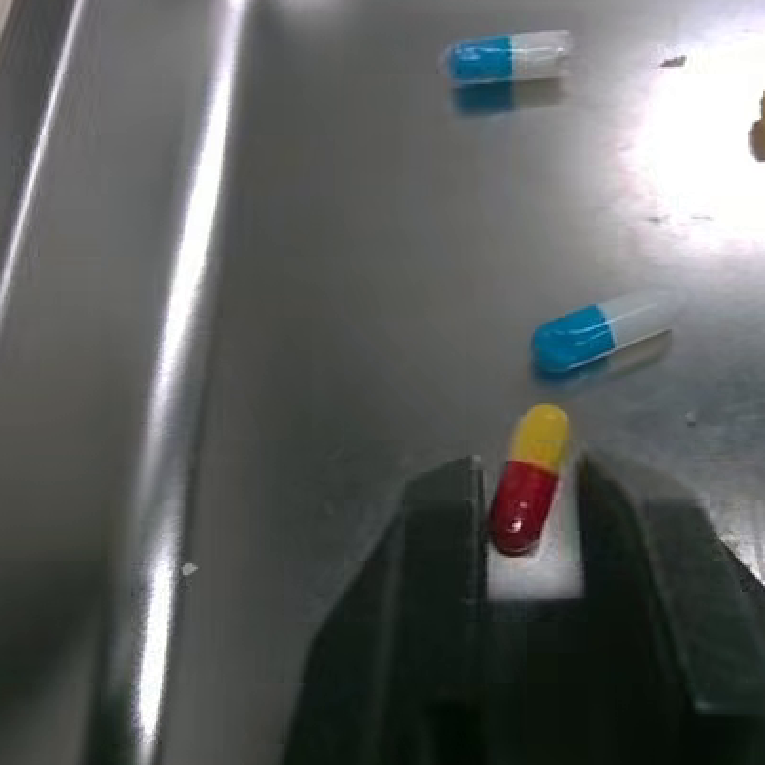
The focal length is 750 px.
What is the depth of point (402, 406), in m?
0.109
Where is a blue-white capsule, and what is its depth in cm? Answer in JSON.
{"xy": [604, 328], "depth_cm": 10.8}
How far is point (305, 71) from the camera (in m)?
0.137
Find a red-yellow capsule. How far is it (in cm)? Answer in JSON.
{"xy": [524, 499], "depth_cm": 9.9}
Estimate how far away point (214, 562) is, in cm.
10.1
